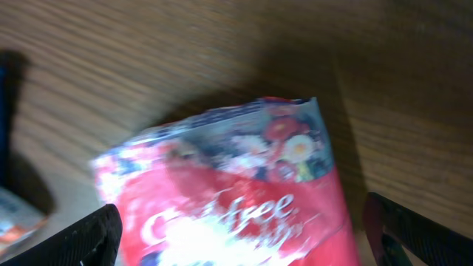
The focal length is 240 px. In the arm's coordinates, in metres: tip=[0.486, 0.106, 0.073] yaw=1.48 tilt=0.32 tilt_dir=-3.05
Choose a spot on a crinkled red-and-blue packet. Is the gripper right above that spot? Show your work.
Crinkled red-and-blue packet: pixel (220, 184)
Spot straight below the gripper: (237, 197)
Offset right in the picture ~ -0.009 m
Offset up in the picture ~ 0.006 m
Picture right, in the arm's axes = (cos(yaw), sin(yaw)) = (cos(1.48), sin(1.48)) = (0.091, 0.996)
Picture up, in the arm's axes = (-sin(yaw), cos(yaw)) = (-0.996, 0.091)
Move = offset right * picture right + offset up * picture up = -0.009 * (0.091, 0.996) + 0.006 * (-0.996, 0.091) = (-0.007, -0.008) m
Target = tip + move = (0.486, 0.106) + (-0.007, -0.008) = (0.479, 0.098) m
Distance to move = sqrt((-0.007)**2 + (-0.008)**2) = 0.011 m
Lined up (within 0.02 m)? 0.011 < 0.02, so yes
